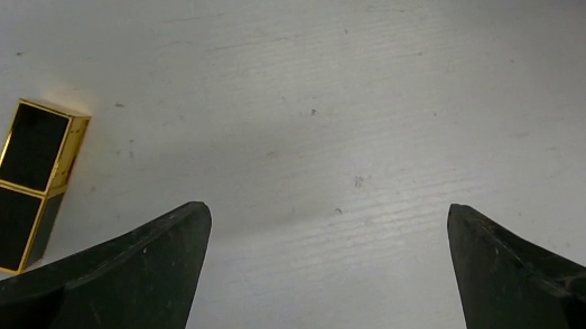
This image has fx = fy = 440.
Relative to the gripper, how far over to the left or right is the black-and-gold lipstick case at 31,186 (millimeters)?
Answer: 129 mm left.
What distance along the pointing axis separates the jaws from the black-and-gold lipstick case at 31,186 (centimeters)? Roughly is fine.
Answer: 3 cm.
